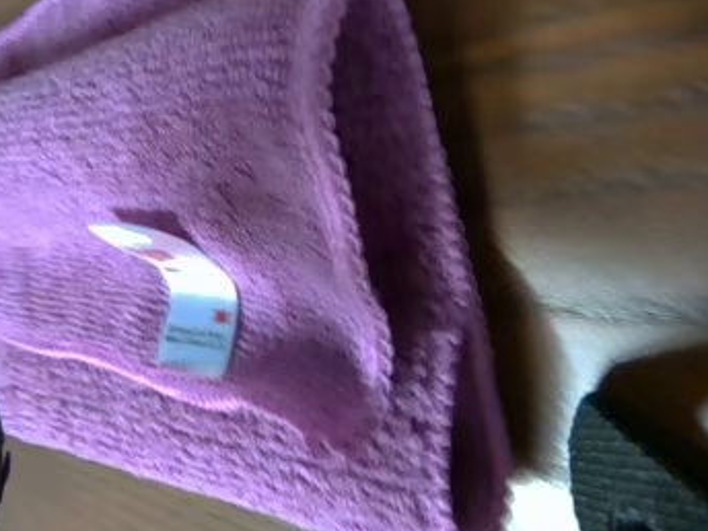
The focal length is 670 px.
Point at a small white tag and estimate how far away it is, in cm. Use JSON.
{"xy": [196, 342], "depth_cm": 12.7}
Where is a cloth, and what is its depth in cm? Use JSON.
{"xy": [192, 101], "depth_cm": 10.6}
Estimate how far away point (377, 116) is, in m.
0.10
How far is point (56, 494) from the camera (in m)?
0.23
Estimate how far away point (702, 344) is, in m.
0.08
